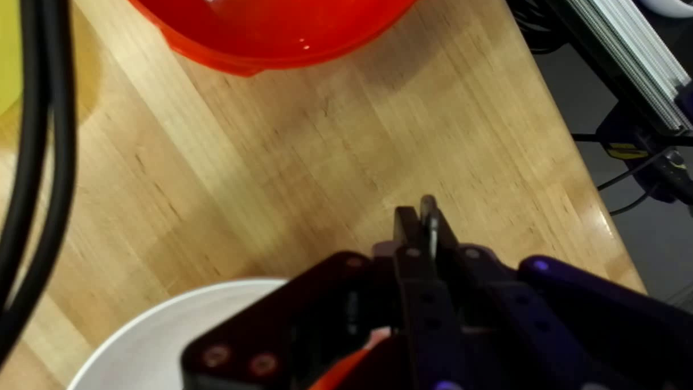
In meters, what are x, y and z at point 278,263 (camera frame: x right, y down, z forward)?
(-0.040, 0.040, 0.246)

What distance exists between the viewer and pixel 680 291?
1.440 metres

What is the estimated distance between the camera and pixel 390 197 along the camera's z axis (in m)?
0.250

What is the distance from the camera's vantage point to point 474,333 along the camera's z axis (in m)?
0.097

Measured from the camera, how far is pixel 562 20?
0.379 metres

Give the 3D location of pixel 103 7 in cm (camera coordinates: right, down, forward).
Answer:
(-12.4, -9.6, 21.4)

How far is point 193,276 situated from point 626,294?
209 mm

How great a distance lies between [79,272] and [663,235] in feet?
5.497

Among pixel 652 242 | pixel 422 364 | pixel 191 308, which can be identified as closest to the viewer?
pixel 422 364

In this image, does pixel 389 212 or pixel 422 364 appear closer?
pixel 422 364

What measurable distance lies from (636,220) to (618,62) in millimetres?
1239

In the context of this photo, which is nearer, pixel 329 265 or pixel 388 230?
pixel 329 265

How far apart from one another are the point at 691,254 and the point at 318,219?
1682mm

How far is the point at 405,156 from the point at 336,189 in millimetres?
45

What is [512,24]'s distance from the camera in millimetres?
245

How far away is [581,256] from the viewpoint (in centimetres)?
27.3

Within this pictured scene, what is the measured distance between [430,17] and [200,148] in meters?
0.149

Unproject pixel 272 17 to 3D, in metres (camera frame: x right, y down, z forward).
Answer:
(-0.040, -0.095, 0.223)

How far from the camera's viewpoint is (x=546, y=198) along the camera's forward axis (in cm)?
26.4

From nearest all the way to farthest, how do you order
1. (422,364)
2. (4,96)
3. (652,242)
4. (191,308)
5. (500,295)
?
(422,364), (500,295), (191,308), (4,96), (652,242)

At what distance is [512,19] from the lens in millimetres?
245

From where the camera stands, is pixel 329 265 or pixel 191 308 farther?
pixel 191 308

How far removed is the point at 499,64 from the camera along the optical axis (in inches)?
9.72
